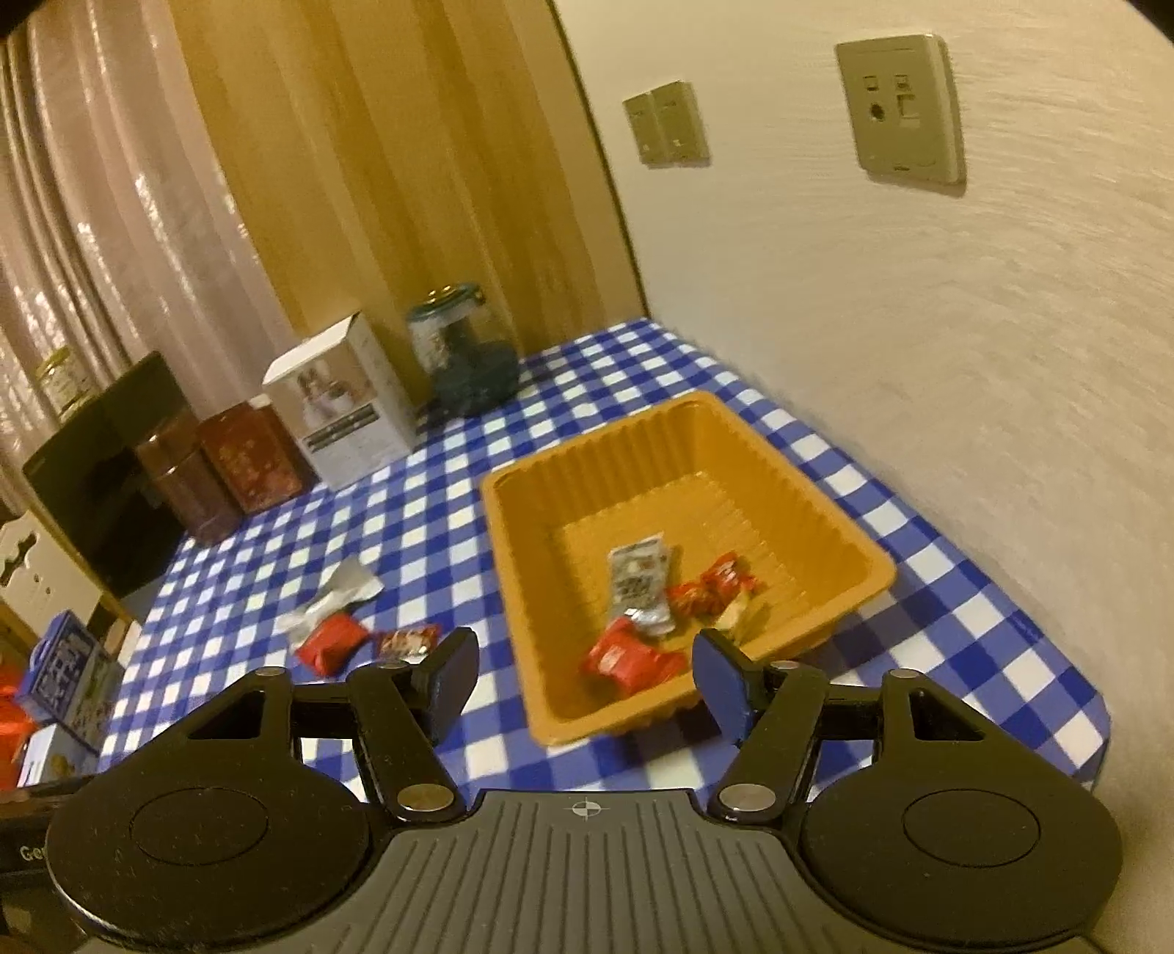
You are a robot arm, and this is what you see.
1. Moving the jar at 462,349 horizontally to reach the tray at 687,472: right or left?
right
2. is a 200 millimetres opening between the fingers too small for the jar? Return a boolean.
false
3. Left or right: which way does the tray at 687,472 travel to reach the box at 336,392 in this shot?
left
